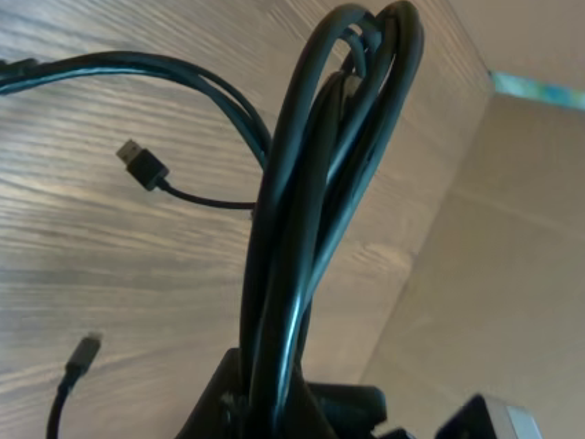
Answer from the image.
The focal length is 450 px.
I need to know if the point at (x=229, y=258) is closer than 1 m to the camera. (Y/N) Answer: Y
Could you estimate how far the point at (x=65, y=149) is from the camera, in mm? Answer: 324 mm
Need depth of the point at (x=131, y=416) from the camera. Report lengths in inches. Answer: 19.5 in
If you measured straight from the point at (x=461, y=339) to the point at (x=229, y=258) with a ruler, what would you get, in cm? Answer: 59.3 cm
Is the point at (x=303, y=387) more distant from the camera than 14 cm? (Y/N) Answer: N
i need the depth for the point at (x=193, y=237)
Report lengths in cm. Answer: 45.9 cm
